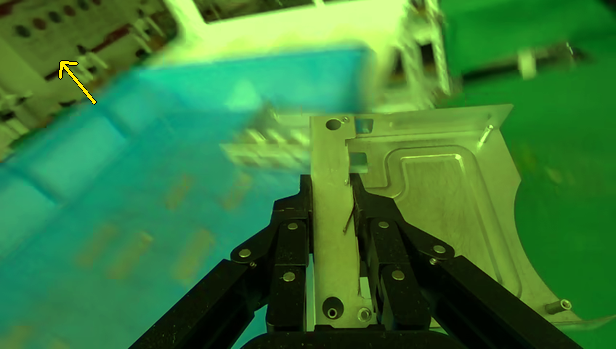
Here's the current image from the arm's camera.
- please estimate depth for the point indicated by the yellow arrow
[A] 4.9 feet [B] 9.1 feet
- [B]
